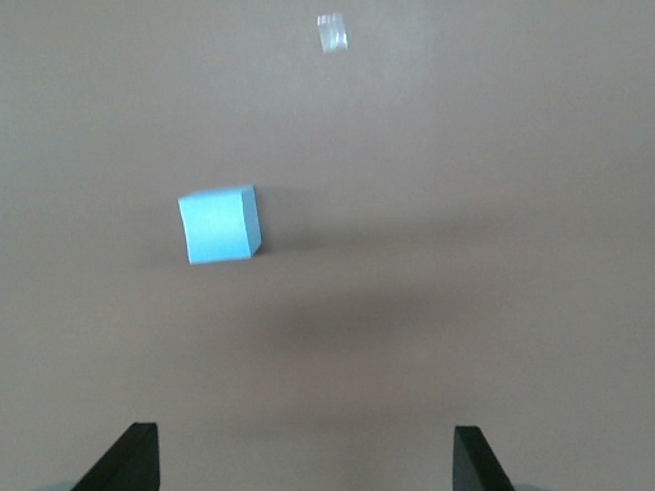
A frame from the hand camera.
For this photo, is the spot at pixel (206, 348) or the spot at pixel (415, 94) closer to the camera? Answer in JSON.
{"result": "spot at pixel (415, 94)"}
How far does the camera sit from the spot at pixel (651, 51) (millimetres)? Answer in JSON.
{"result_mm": 469}
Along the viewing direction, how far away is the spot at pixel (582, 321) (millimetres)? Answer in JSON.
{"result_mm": 540}
